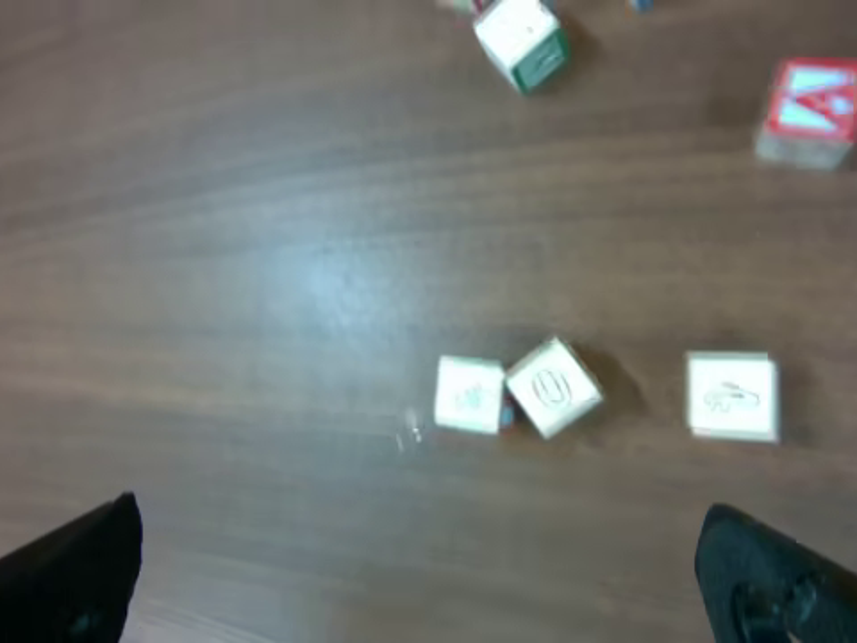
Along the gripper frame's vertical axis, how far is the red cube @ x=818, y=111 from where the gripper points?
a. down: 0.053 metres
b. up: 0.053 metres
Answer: b.
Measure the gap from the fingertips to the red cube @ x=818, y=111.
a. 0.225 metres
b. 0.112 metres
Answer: a.
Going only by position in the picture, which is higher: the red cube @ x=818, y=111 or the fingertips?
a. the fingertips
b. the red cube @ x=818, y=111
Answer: b.
